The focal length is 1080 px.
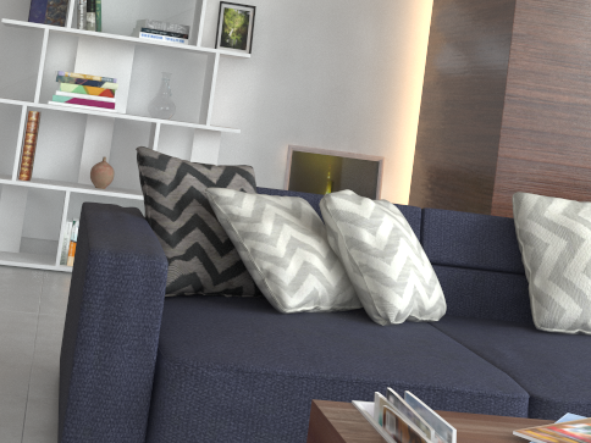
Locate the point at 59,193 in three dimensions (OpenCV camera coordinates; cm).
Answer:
(-114, -13, 520)

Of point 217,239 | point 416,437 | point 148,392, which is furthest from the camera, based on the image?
point 217,239

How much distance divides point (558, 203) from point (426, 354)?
930 mm

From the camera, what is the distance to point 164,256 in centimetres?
236

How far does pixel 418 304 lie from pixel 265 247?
0.47 meters

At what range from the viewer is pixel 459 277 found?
132 inches

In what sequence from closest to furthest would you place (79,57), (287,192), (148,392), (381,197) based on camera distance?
1. (148,392)
2. (287,192)
3. (79,57)
4. (381,197)

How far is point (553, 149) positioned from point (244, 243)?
1997 millimetres

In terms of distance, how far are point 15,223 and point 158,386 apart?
2989 millimetres

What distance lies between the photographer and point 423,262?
311cm

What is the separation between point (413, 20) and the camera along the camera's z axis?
5469mm

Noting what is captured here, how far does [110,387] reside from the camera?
232 centimetres

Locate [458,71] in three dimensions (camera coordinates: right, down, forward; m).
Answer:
(0.75, -0.68, 4.92)

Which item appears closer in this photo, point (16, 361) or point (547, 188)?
point (16, 361)

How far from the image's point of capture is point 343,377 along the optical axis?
2380mm

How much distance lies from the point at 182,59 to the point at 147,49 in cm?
18

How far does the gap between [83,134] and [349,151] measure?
1331 millimetres

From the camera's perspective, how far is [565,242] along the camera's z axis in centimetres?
325

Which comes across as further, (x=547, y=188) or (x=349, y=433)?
(x=547, y=188)

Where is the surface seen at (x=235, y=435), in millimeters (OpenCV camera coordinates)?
(-127, 436, 2341)

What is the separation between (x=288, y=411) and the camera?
2.36 m

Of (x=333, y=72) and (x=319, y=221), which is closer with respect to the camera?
(x=319, y=221)

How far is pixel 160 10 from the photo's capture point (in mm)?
5194
